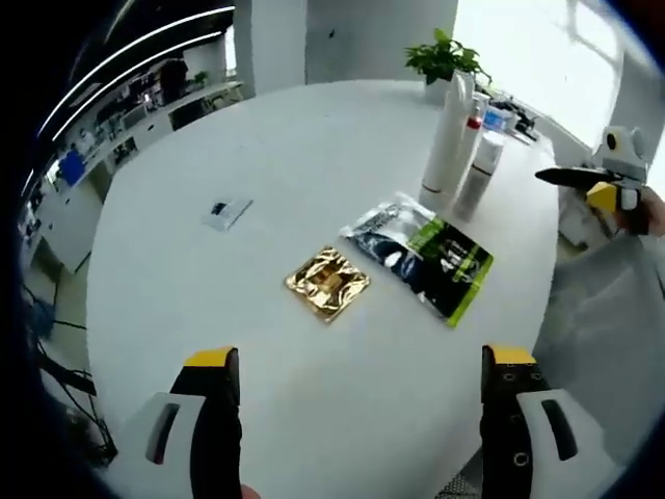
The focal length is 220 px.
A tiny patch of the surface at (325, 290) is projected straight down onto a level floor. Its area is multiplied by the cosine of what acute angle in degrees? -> 0 degrees
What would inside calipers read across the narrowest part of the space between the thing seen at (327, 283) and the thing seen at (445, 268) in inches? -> 0.8 in
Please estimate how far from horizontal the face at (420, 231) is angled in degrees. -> 1 degree
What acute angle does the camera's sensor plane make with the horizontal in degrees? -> 38 degrees
